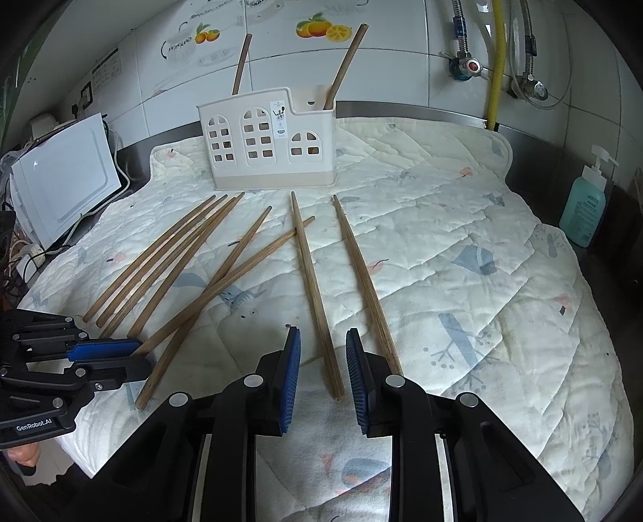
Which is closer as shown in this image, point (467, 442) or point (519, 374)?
point (467, 442)

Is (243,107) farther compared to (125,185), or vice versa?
(125,185)

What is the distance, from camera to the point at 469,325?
0.141 m

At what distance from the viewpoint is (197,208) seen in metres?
0.296

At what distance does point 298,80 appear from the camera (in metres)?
0.353

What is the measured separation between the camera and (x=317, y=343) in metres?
0.142

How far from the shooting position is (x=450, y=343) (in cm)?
13.3

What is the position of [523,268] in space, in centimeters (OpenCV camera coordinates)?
(19.0, -0.5, 17.4)

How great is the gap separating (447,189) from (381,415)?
0.336 metres

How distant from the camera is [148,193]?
0.405 m

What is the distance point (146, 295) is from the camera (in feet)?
0.596

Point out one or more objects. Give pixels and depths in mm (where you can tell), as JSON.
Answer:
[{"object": "white board", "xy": [64, 181]}, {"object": "chopstick", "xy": [316, 297], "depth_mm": 164}, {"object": "teal soap bottle", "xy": [583, 209]}, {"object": "holder", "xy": [267, 141], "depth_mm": 285}]

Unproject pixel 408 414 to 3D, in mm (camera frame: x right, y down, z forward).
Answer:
(26, 42, 62)

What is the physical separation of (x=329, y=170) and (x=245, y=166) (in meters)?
0.119

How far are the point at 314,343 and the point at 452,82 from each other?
469mm

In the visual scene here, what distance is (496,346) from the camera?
125mm
